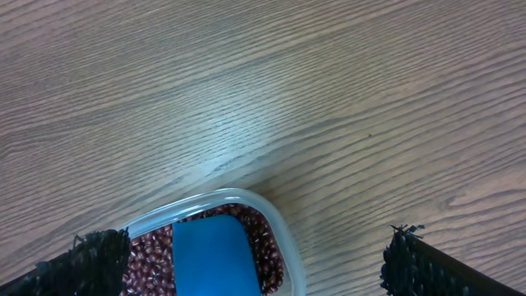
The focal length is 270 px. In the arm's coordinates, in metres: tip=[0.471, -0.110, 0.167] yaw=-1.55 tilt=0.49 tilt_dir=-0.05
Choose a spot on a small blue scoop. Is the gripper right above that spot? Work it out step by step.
Small blue scoop: pixel (214, 267)
Spot straight below the gripper: (255, 201)
Offset right in the picture ~ -0.025 m
Offset up in the picture ~ -0.035 m
Picture right, in the arm's axes = (cos(yaw), sin(yaw)) = (cos(-1.55), sin(-1.55)) = (0.021, -1.000)
Picture up, in the arm's axes = (-sin(yaw), cos(yaw)) = (1.000, 0.021)
Move = offset right * picture right + offset up * picture up = -0.025 * (0.021, -1.000) + (-0.035) * (1.000, 0.021) = (-0.036, 0.024) m
New position = tip + move = (0.471, -0.110) + (-0.036, 0.024) = (0.435, -0.086) m
Length of the move = sqrt((-0.036)**2 + 0.024**2) = 0.043 m
Lined up (within 0.02 m)? 0.043 >= 0.02, so no
